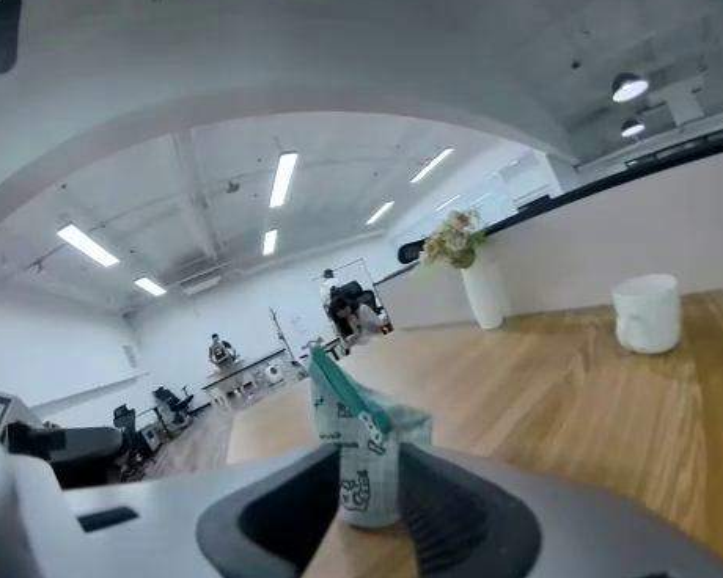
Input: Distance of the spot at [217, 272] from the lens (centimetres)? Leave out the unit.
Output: 508.2
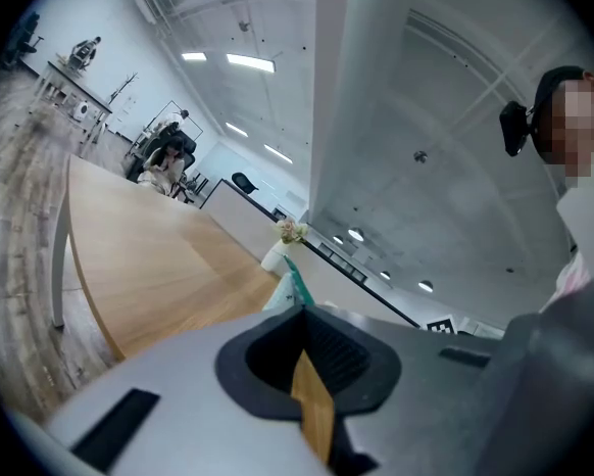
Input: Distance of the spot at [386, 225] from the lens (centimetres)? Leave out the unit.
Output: 458.1
